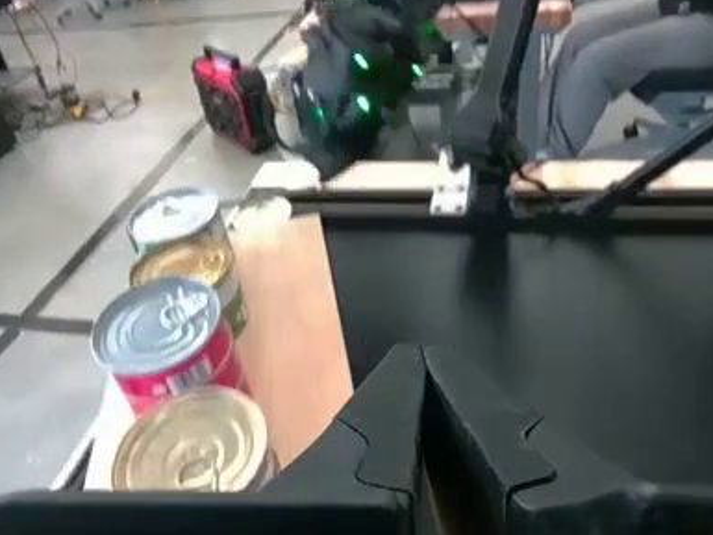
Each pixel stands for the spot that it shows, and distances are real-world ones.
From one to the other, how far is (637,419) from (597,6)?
1.927 metres

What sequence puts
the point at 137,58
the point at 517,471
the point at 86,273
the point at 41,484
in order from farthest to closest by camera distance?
the point at 137,58, the point at 86,273, the point at 41,484, the point at 517,471

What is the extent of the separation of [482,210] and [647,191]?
0.235 m

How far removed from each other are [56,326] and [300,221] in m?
1.865

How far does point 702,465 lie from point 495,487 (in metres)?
0.569

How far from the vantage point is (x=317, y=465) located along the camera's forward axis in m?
0.062

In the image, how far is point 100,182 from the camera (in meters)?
3.052

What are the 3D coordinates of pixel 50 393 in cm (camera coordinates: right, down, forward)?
(-97.9, 40.4, 193.4)

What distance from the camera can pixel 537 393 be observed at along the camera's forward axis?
0.611m

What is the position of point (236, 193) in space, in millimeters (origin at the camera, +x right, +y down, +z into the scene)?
(-559, -345, 2806)

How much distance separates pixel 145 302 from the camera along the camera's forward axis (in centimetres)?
41.2

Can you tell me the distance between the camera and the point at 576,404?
594 mm

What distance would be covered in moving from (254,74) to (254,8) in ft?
8.565

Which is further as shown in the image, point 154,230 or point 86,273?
point 86,273

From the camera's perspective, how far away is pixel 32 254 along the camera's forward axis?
2609 mm

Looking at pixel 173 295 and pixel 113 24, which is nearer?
pixel 173 295

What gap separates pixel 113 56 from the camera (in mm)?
4624

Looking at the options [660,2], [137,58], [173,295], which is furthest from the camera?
[137,58]

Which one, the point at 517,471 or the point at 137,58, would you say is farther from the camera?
the point at 137,58

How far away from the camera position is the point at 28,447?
1765 millimetres

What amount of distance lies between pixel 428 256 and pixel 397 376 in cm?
73.4

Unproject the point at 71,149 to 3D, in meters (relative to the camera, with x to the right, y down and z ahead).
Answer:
(-1.615, -0.672, 3.419)

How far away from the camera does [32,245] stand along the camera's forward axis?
8.740ft
